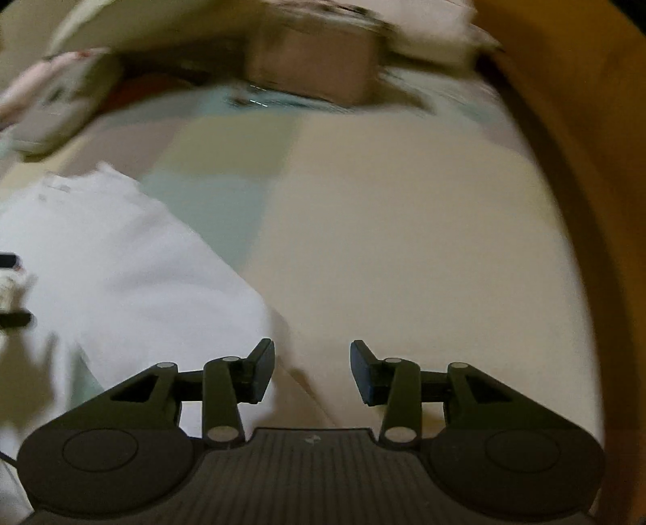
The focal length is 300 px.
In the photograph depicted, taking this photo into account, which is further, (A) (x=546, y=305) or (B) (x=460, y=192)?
(B) (x=460, y=192)

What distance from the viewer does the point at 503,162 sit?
11.36 inches

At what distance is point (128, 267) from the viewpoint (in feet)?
0.75

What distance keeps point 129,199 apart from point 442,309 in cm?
32.0

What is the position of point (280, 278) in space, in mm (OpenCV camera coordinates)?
(-24, 1, 223)

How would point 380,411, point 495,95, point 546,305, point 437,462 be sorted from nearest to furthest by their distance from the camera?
point 437,462 → point 380,411 → point 546,305 → point 495,95

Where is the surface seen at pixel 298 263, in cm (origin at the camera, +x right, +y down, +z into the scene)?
(-1.1, -0.9, 22.9)

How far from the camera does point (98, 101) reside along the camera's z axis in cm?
41.7

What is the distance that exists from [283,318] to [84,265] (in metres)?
0.21

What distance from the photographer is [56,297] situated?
0.716 feet

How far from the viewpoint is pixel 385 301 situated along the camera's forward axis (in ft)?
0.69

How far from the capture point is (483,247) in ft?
0.75

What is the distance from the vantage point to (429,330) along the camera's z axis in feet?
0.64

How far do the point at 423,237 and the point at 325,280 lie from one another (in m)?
0.09

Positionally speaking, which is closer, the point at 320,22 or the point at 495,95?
the point at 320,22

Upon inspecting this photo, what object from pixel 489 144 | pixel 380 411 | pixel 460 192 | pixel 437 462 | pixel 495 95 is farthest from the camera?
pixel 495 95

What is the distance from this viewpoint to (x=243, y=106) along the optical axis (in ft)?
1.19

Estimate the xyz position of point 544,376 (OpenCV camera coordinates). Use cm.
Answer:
(17.6, 7.6, 16.9)

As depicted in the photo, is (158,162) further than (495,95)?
No

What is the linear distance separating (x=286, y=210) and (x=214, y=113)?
0.23 m

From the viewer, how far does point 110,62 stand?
41.1 cm

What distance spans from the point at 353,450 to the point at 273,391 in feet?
0.45

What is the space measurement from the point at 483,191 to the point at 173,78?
1.888 feet
